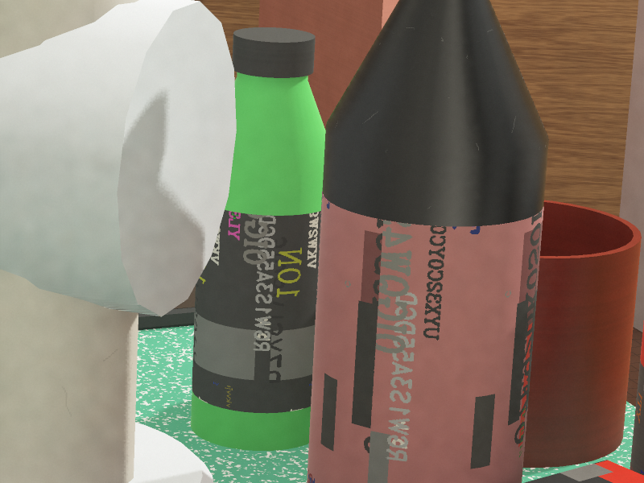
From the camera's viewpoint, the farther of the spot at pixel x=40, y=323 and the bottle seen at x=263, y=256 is the bottle seen at x=263, y=256.
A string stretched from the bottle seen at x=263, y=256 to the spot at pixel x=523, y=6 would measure two hundred seventy-three centimetres.
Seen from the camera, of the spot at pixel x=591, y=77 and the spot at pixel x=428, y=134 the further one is the spot at pixel x=591, y=77.
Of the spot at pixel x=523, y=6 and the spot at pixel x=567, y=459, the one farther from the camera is the spot at pixel x=523, y=6.
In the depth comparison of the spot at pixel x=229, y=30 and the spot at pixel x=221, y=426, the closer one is the spot at pixel x=221, y=426.
